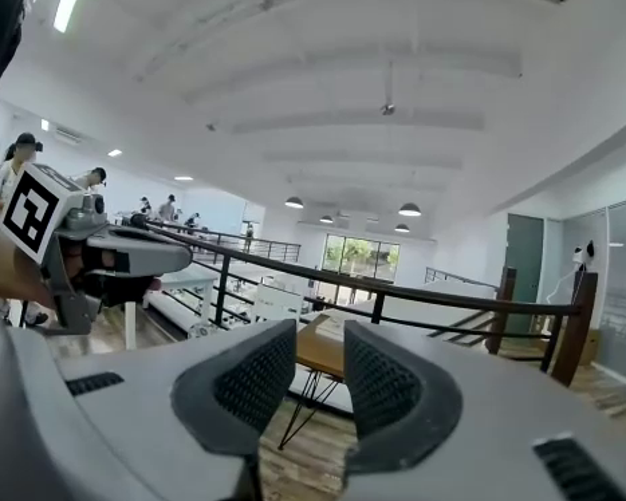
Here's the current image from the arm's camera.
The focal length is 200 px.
Seen from the camera, the spot at [211, 81] lies at a depth of 2.8 meters.
Seen from the camera, the spot at [208, 118] lies at a depth of 4.1 meters.
The spot at [295, 123] sits 3.9 meters from the camera.
In the comparison between the spot at [334, 83] and the spot at [409, 294], the closer to the camera is the spot at [409, 294].
From where the picture was taken, the spot at [443, 82] is about 2.0 meters away.
The range from the camera to the spot at [335, 200] is 6.8 meters.
